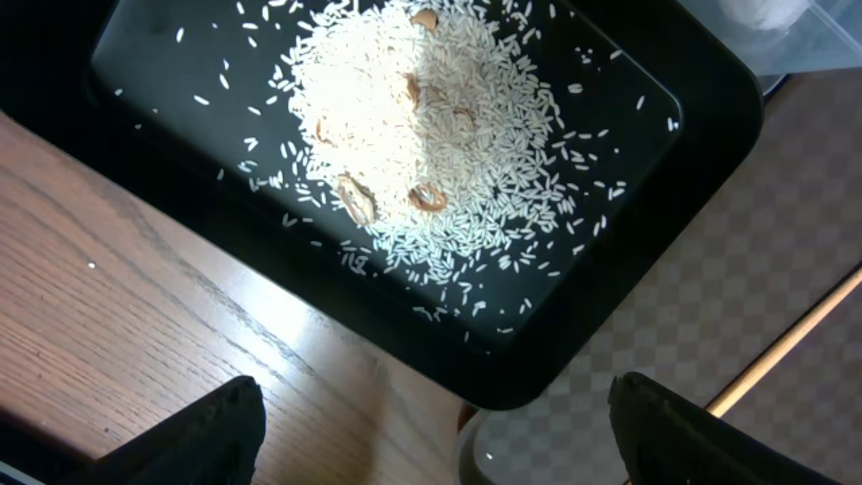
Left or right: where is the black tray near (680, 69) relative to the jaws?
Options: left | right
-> right
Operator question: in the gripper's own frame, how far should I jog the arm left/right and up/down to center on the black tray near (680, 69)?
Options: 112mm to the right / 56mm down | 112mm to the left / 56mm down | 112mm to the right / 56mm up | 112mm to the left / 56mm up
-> 112mm to the right / 56mm up
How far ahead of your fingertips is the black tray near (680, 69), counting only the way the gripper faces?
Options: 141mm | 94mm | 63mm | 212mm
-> 141mm
